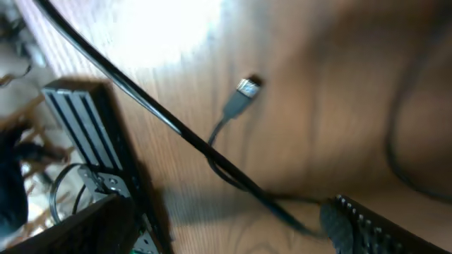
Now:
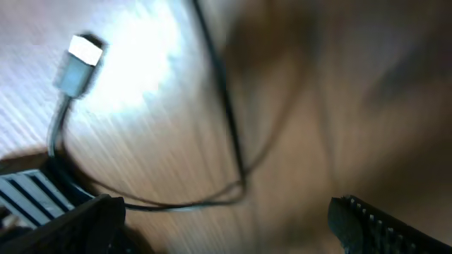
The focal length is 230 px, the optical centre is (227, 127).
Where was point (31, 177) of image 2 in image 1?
[81, 98]
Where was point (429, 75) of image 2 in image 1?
[399, 105]
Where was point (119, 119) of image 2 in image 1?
[158, 73]
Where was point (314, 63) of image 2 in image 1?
[315, 72]
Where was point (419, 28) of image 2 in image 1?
[399, 68]
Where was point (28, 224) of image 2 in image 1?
[67, 134]
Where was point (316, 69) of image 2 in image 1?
[315, 77]
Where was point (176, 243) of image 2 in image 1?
[172, 185]
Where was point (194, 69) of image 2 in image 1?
[225, 52]
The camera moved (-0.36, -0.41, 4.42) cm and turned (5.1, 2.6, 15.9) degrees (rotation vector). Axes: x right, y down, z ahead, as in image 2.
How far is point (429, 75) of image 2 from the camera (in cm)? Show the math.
In image 1: (399, 105)
Lens distortion: small
Corrected for the turn = (399, 105) rotated by (-5.1, -2.6, -15.9) degrees = (372, 83)
Shift in x = 372 - 429 = -57 px
Pixels from centre = 372 - 227 = 145 px
Depth = (focal length * move right - pixels from centre * move ahead) / shift = (230 * (-0.36) - 145 * 4.42) / (-57) = (-82.8 - 640.9) / (-57) = -723.7 / (-57) = 12.7 cm
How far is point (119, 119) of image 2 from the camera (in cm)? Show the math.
In image 1: (158, 73)
Lens distortion: small
Corrected for the turn = (158, 73) rotated by (-5.1, -2.6, -15.9) degrees = (138, 116)
Shift in x = 138 - 119 = 19 px
Pixels from centre = 138 - 227 = -89 px
Depth = (focal length * move right - pixels from centre * move ahead) / shift = (230 * (-0.36) - (-89) * 4.42) / 19 = (-82.8 - (-393.38)) / 19 = 310.58 / 19 = 16.3 cm
